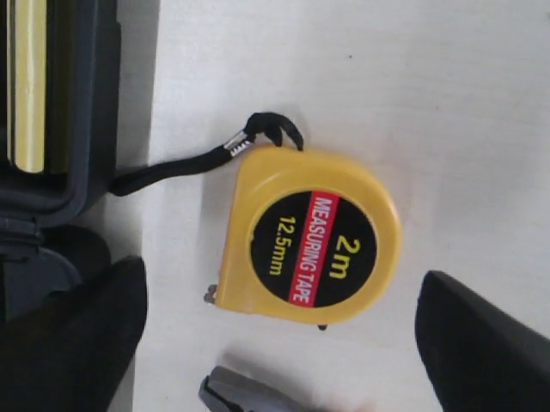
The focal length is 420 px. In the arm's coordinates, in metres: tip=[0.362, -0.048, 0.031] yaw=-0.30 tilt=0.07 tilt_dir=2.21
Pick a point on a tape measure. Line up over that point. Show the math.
Tape measure: at (313, 237)
Going straight down, the gripper lands at: (281, 273)
Offset right in the image ≈ 0.009 m
Offset up in the image ≈ 0.013 m
Image right, in the arm's axes = (cos(yaw), sin(yaw)) = (cos(-0.30), sin(-0.30)) = (0.955, -0.296)
Image up, in the arm's axes = (-sin(yaw), cos(yaw)) = (0.296, 0.955)
Move = offset right × image right + offset up × image up = 0.009 × (0.955, -0.296) + 0.013 × (0.296, 0.955) = (0.012, 0.010) m
Target = tip + move = (0.362, -0.048) + (0.012, 0.010) = (0.374, -0.038) m
Distance to move = √(0.012² + 0.010²) = 0.016 m
Lined up to begin with (within 0.02 m)? 0.016 < 0.02, so yes
